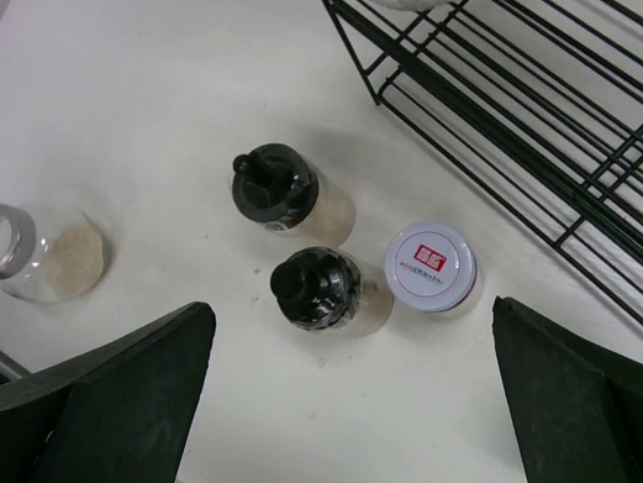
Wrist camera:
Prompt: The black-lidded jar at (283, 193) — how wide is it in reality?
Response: about 57 millimeters

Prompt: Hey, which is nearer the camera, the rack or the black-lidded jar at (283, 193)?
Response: the black-lidded jar

